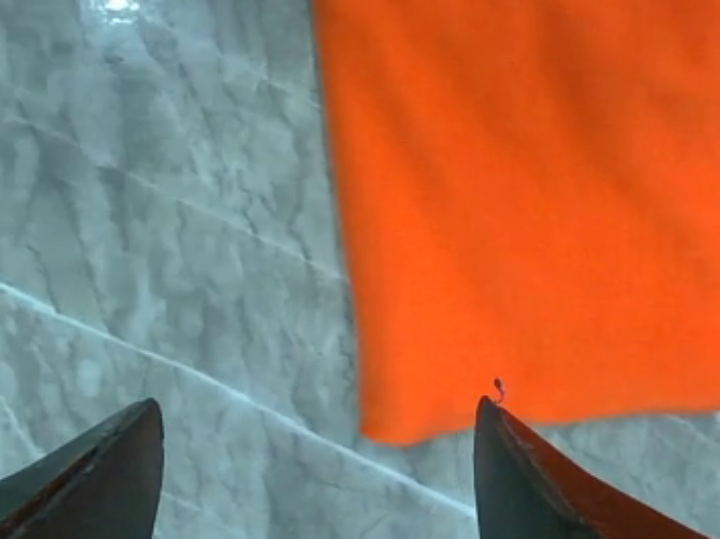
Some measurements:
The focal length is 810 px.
* **extra depth of the point at x=349, y=277 over the point at x=142, y=515 (centimeters):** 6.3
* **farther from lens, the point at x=532, y=513 or the point at x=433, y=249:** point at x=433, y=249
* **range the point at x=433, y=249 to the point at x=575, y=115 (centimeters):** 4.4
